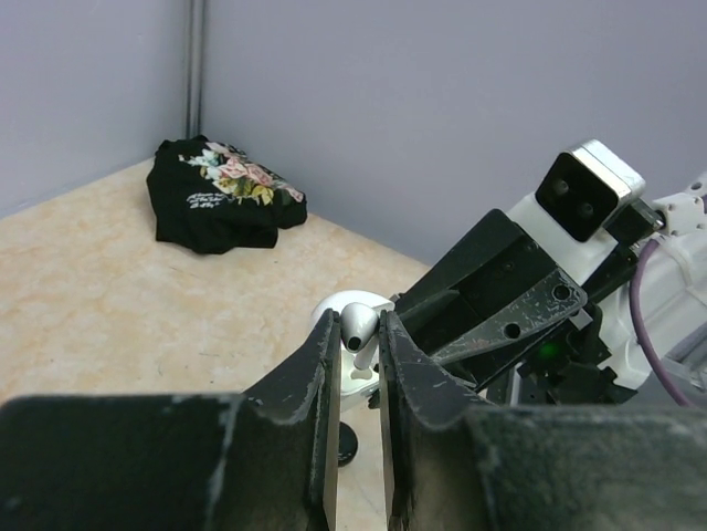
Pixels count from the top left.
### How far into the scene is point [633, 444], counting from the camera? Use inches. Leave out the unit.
1.2

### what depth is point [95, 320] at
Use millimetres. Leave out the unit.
506

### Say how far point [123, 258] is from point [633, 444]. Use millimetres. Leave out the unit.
665

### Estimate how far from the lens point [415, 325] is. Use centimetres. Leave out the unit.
23.6

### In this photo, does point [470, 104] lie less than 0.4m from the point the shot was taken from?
No

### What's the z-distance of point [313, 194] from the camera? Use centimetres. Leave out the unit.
85.5

